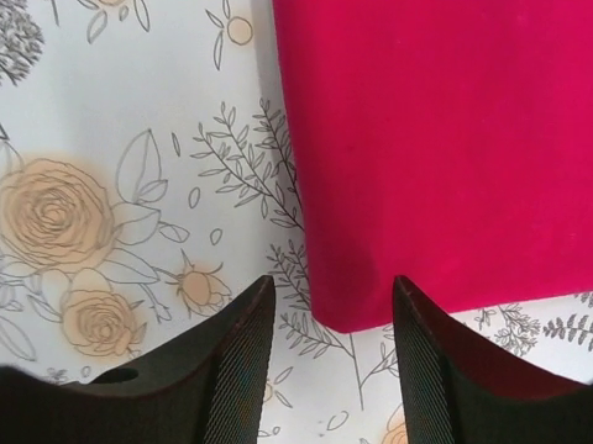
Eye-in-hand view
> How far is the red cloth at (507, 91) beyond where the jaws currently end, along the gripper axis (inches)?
2in
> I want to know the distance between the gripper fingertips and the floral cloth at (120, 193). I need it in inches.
3in
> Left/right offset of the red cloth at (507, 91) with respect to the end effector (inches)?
2in right
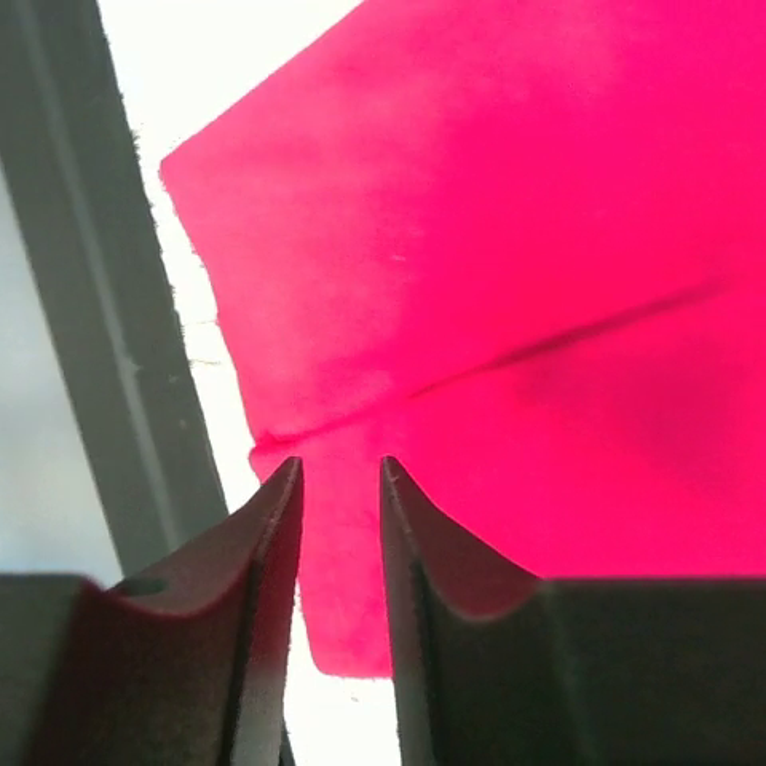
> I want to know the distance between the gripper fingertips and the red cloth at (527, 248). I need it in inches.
3in
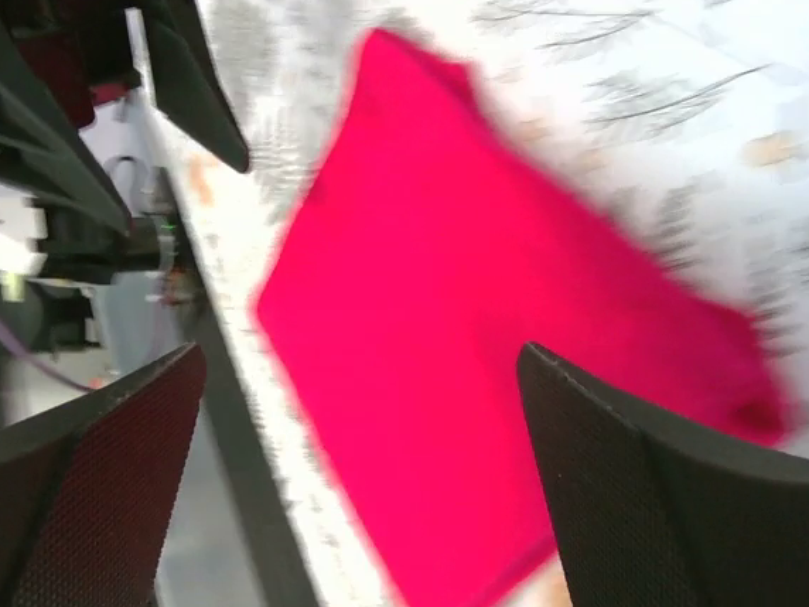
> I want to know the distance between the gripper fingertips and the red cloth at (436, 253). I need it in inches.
5in
